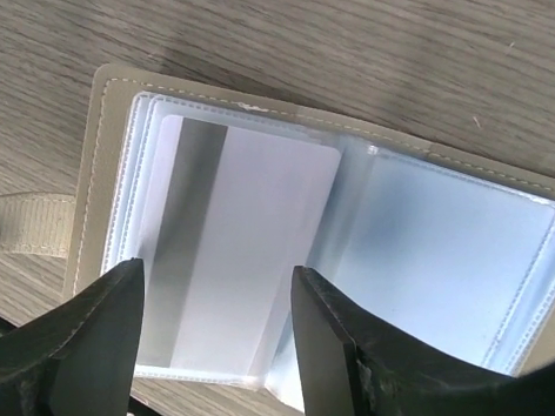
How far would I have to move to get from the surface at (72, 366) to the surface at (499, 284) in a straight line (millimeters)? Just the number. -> 121
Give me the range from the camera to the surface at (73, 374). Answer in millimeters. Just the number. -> 79
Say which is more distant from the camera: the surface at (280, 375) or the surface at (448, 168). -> surface at (280, 375)
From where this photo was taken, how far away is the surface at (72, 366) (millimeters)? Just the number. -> 79
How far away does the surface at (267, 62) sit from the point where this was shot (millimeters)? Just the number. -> 162
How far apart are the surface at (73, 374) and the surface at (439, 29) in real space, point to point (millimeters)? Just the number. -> 129
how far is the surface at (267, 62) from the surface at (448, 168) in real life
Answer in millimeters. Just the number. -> 63
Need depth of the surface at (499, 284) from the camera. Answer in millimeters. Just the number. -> 152
